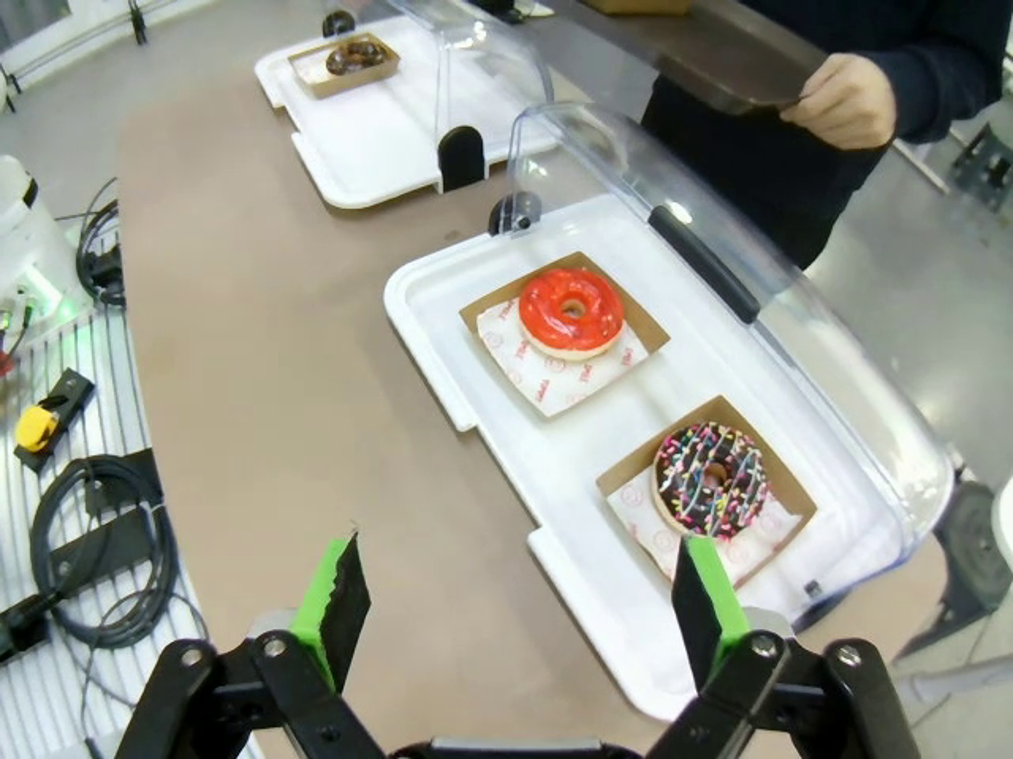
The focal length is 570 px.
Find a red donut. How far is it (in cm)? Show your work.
Pixel: (572, 309)
Edge pixels: (519, 314), (622, 314)
Size in the image = 622 - 519 = 103 px
Actual size: about 9.1 cm
Distance from the camera = focal length * actual size / size in the image = 570 * 9.1 / 103 = 50.4 cm
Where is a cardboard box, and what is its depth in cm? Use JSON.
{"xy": [318, 79], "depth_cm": 74.0}
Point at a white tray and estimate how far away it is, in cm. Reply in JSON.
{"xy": [554, 459], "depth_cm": 45.8}
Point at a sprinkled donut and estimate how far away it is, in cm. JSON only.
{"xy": [713, 486], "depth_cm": 41.5}
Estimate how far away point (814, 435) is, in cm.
47.9
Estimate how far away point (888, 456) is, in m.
0.275
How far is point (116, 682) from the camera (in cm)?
45.5
